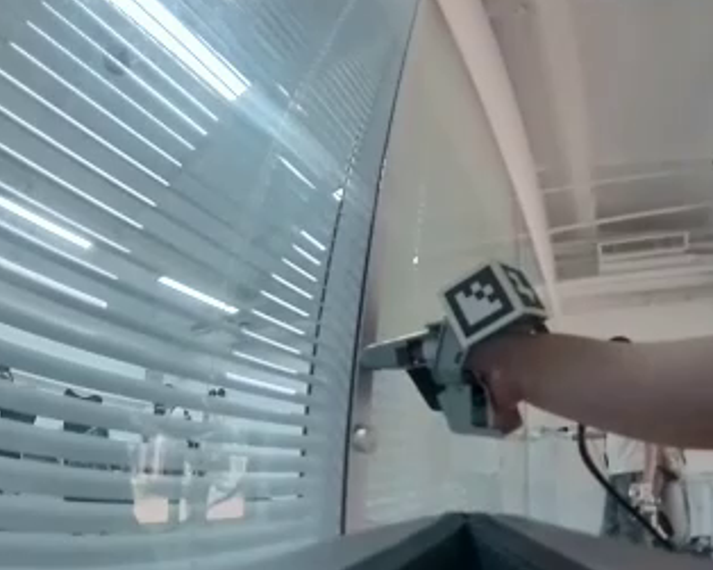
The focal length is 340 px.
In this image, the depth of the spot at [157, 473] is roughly 23.1 cm.
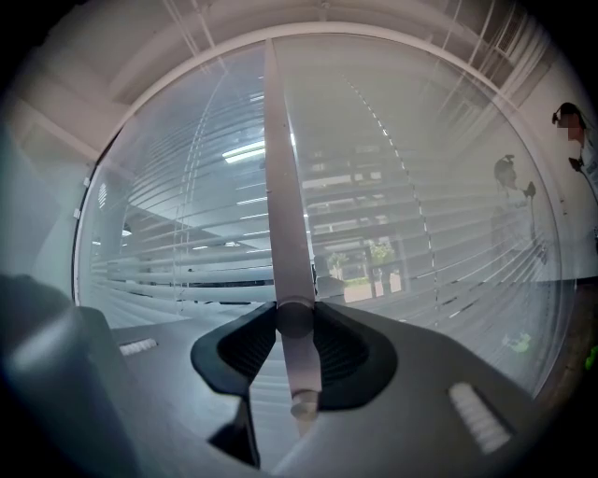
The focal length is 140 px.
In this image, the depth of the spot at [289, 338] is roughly 9.4 cm.
